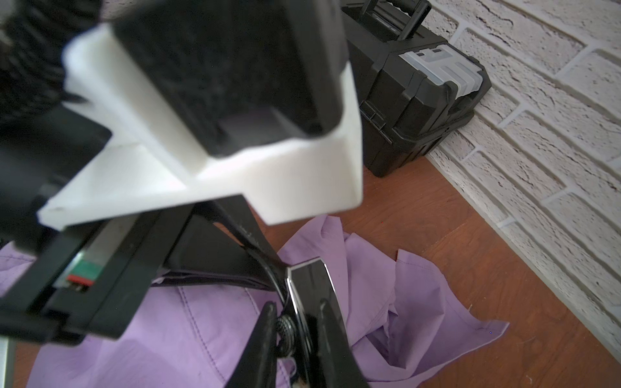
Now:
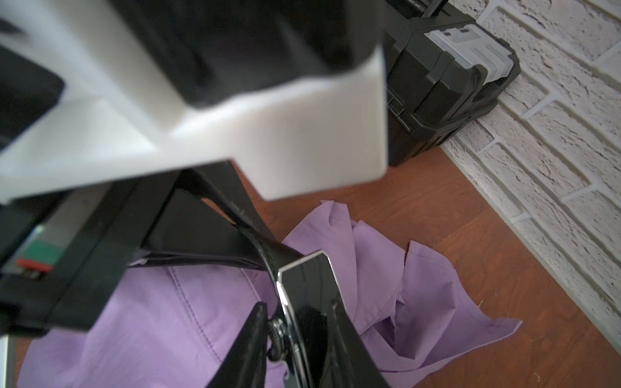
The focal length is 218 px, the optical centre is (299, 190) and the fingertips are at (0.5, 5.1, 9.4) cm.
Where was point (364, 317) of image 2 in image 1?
[356, 327]
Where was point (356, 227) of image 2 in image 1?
[348, 239]
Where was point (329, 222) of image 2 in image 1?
[321, 234]
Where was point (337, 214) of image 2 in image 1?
[329, 226]
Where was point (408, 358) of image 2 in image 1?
[399, 367]
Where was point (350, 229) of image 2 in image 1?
[343, 241]
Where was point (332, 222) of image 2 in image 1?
[324, 234]
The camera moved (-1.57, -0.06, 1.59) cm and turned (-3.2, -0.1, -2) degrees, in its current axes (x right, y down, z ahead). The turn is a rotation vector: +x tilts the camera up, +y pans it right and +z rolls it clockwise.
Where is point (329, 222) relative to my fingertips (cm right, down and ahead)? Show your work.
Match in image 1: (321, 234)
Lens distortion: small
Without the rotation = (321, 234) rotated by (3.2, 0.1, 2) degrees = (320, 222)
Shift in x = 320 - 329 = -9 px, too small to triangulate
Estimated depth: about 32.3 cm
Right of the camera: about 4.4 cm
Down from the camera: about 4.4 cm
Offset = (right, down, depth) - fingertips = (4.4, 4.4, 32.3) - (0.5, 5.1, 9.4) = (3.9, -0.7, 22.9) cm
Between the fingers? no
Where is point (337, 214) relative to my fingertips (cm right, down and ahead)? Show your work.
Match in image 1: (329, 226)
Lens distortion: small
Without the rotation = (329, 226) rotated by (3.2, 0.1, 2) degrees = (328, 215)
Shift in x = 328 - 337 = -9 px, too small to triangulate
Estimated depth: about 33.2 cm
Right of the camera: about 5.7 cm
Down from the camera: about 3.4 cm
Offset = (right, down, depth) - fingertips = (5.7, 3.4, 33.2) - (0.5, 5.1, 9.4) = (5.2, -1.7, 23.8) cm
Between the fingers? no
